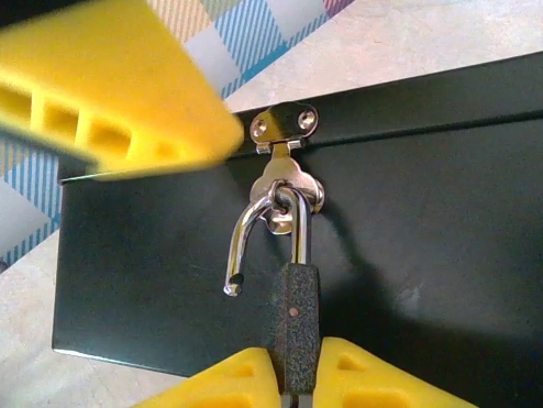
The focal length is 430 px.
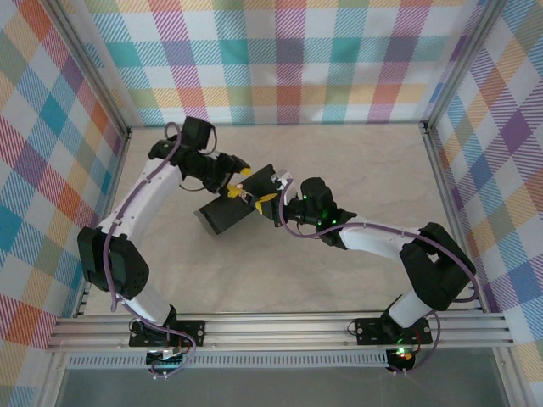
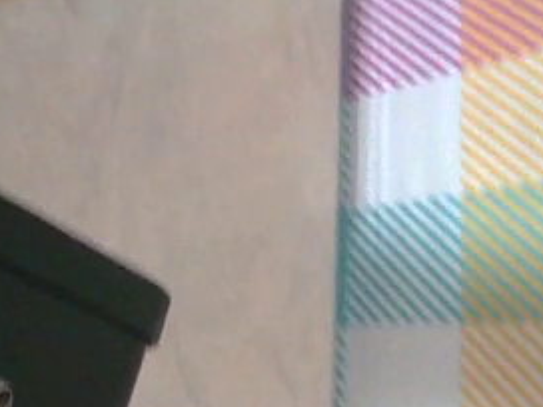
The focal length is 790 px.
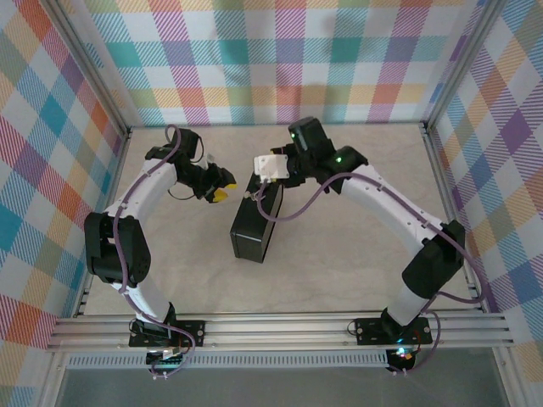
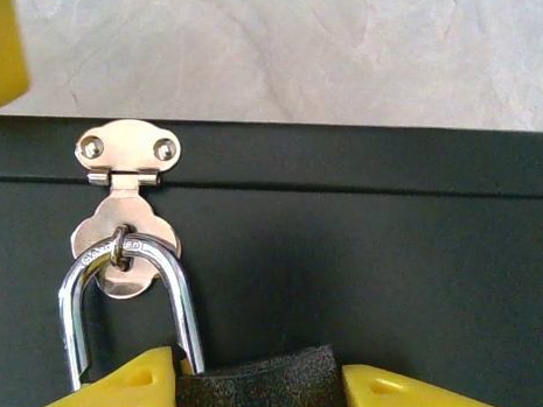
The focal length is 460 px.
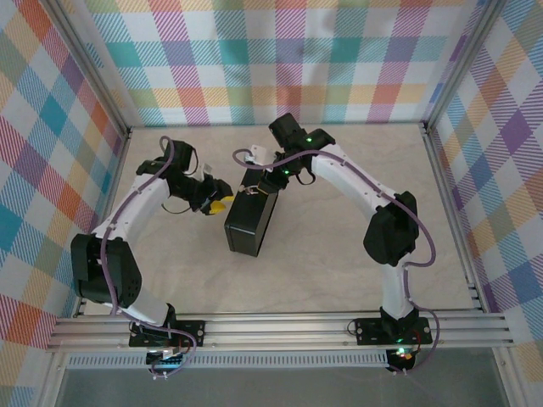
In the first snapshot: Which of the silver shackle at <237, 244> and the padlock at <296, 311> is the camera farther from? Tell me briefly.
Farther: the silver shackle
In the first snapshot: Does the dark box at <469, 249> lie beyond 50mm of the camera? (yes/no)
Yes.
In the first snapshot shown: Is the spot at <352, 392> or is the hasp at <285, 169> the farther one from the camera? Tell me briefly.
The hasp at <285, 169> is the farther one.
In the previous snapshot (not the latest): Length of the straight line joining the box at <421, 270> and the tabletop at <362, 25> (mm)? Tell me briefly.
Best guess: 236mm.
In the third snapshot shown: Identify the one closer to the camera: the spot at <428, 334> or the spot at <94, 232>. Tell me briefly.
It's the spot at <94, 232>.
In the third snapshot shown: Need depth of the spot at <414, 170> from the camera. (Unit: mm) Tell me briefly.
581mm.
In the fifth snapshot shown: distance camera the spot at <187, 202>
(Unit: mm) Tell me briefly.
The camera is 110mm from the spot at <187, 202>.
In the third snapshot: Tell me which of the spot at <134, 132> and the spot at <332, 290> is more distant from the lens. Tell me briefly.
The spot at <332, 290> is the more distant one.
